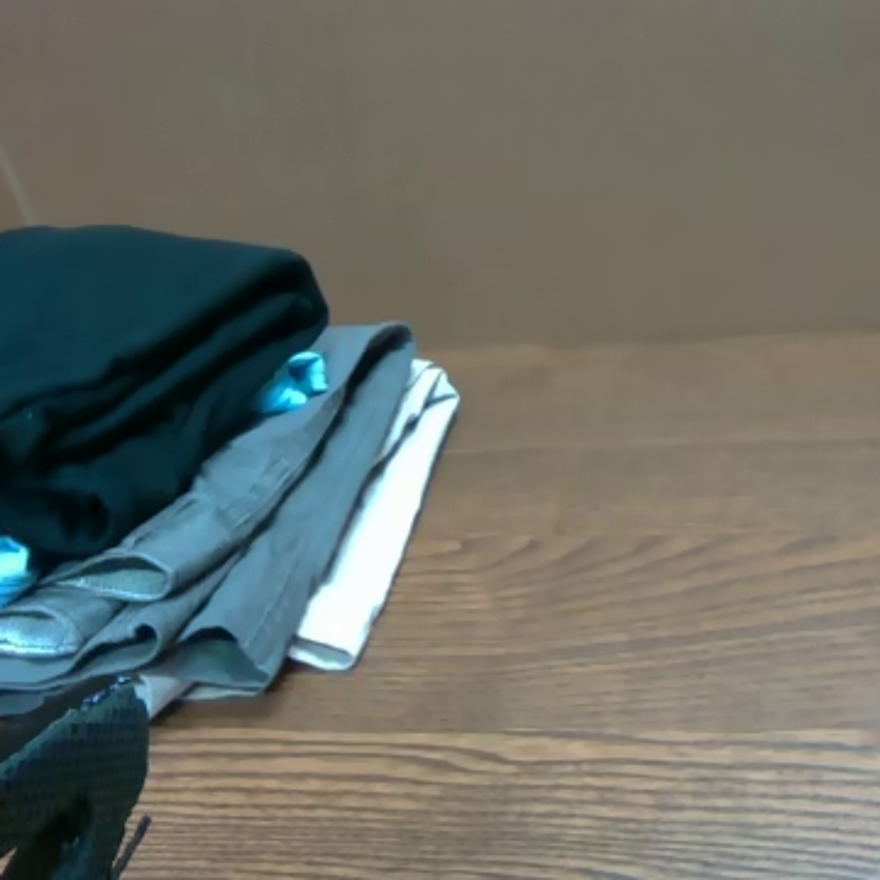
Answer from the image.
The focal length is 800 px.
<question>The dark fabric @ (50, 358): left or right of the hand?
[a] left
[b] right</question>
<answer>[a] left</answer>
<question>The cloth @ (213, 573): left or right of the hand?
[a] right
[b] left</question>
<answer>[b] left</answer>
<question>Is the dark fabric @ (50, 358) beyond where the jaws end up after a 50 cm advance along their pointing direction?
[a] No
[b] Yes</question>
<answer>[a] No</answer>
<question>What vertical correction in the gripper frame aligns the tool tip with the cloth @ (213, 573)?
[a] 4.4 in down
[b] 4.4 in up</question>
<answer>[a] 4.4 in down</answer>
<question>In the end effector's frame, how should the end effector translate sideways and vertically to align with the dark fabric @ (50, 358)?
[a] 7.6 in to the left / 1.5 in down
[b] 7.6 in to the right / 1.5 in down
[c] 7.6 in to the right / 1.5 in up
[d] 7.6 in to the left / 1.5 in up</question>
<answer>[a] 7.6 in to the left / 1.5 in down</answer>
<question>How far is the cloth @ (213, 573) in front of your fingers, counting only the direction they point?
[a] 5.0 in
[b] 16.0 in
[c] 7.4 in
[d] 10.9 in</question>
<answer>[c] 7.4 in</answer>
